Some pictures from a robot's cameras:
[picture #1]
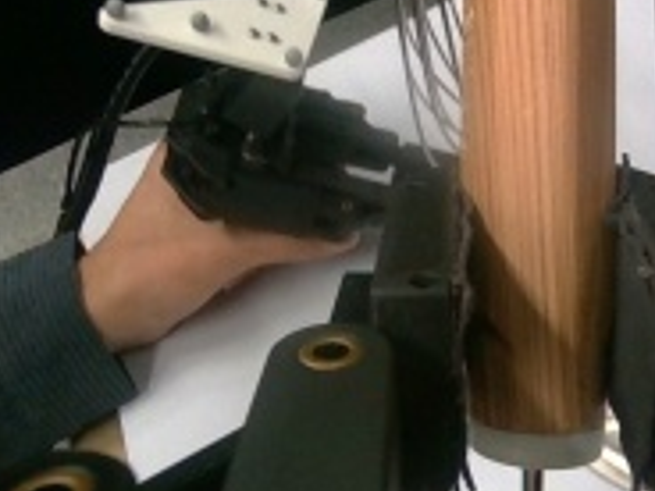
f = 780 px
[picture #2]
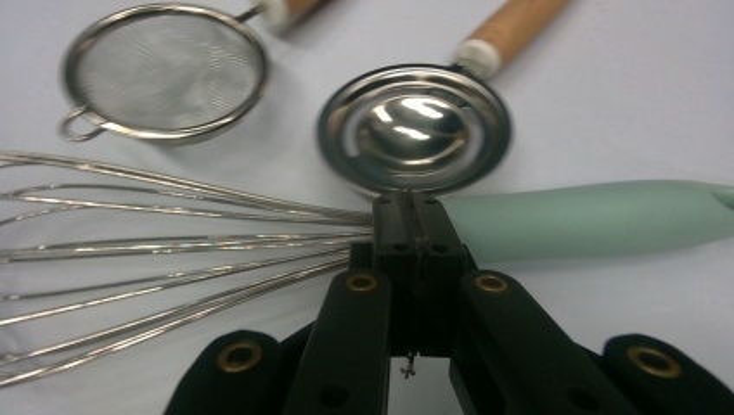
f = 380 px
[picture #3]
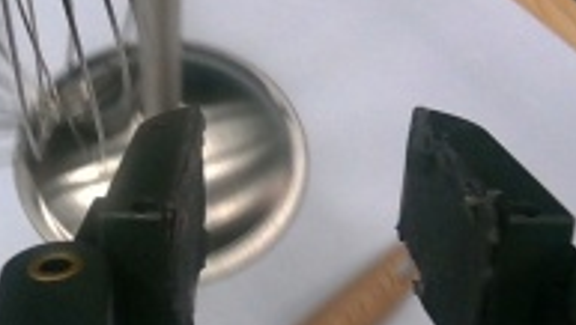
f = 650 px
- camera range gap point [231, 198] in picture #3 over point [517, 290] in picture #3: 24.5 centimetres
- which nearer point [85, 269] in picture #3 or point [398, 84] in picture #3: point [85, 269] in picture #3
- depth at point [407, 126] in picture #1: 44.9 centimetres
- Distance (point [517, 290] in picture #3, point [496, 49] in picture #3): 35.6 centimetres
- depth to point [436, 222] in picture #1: 8.7 centimetres
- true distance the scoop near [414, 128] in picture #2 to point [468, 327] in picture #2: 9.8 centimetres
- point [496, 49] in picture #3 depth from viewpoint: 40.6 centimetres
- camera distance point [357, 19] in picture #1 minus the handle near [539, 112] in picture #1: 133.7 centimetres
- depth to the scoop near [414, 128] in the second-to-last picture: 15.0 centimetres
